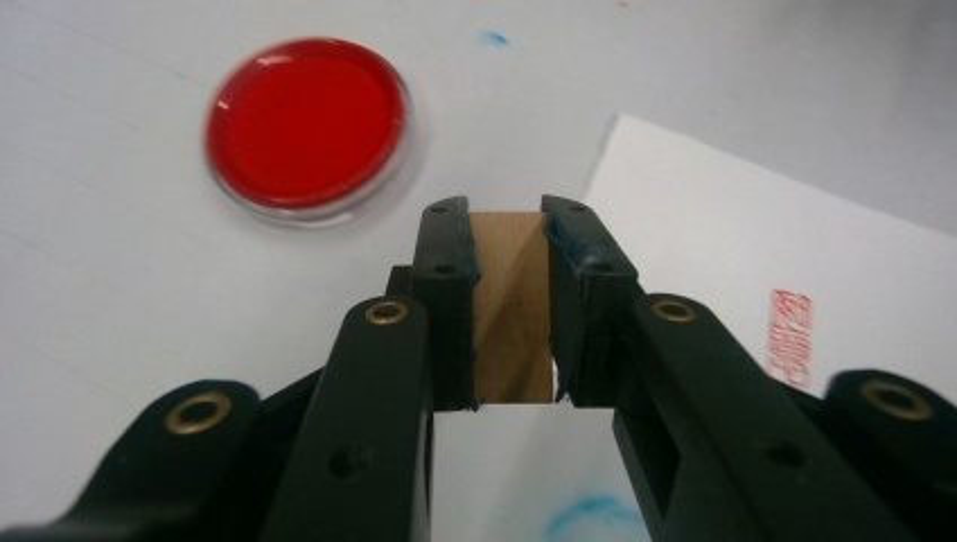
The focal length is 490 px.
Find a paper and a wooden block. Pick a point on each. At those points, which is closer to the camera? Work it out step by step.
Paper: pixel (732, 235), depth ≈ 17.9 cm
Wooden block: pixel (513, 353), depth ≈ 9.9 cm
Comparison: 9.9 < 17.9
Closer to the camera: wooden block
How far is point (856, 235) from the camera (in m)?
0.178
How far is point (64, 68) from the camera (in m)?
0.215
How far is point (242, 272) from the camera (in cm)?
18.1
